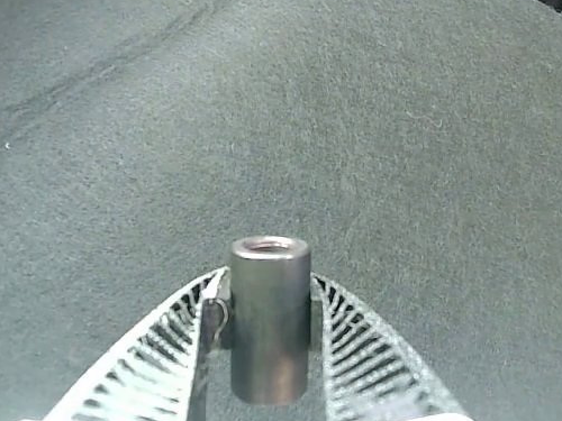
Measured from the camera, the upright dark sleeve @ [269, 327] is twelve centimetres away.
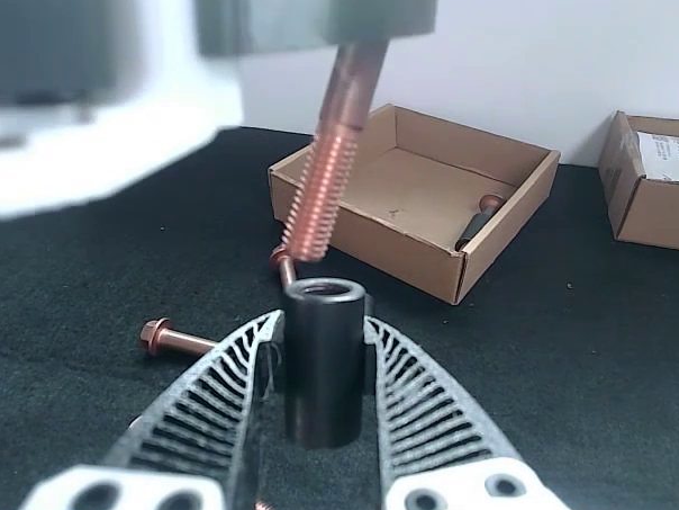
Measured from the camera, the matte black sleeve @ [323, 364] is twelve centimetres away.
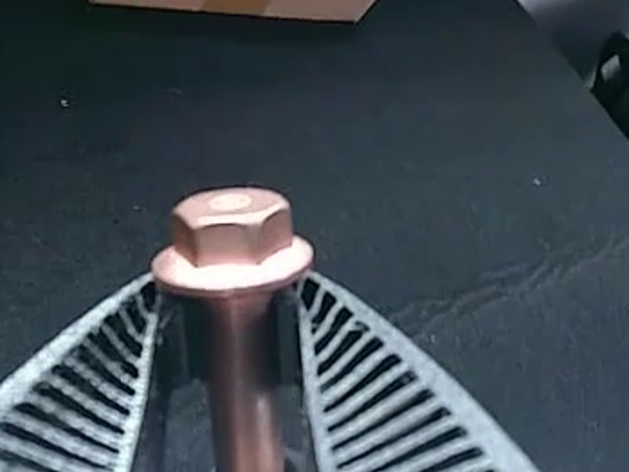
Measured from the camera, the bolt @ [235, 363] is twelve centimetres away.
